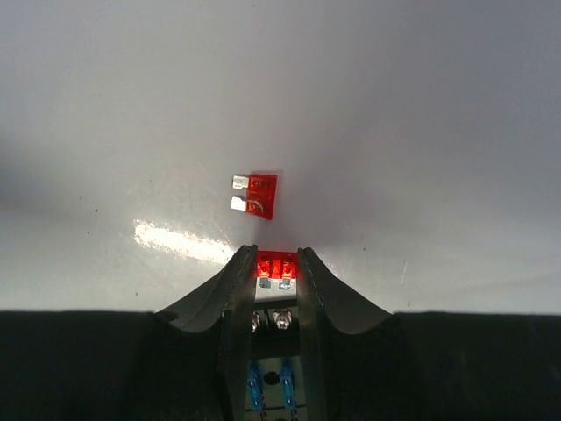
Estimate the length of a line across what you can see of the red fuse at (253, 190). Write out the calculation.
Real size ≈ 1.8 cm
Edges: (251, 214), (255, 173)
Size in pixels = √((255 − 251)² + (214 − 173)²) = 41 px
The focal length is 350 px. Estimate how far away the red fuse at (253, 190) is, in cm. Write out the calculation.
Depth = focal length × real size / size in pixels = 350 × 1.8 / 41 = 15.4 cm
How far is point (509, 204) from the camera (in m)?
0.147
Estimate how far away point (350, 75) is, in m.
0.129
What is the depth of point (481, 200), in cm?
14.6
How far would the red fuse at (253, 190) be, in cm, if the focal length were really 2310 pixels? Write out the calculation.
Depth = focal length × real size / size in pixels = 2310 × 1.8 / 41 = 101.4 cm
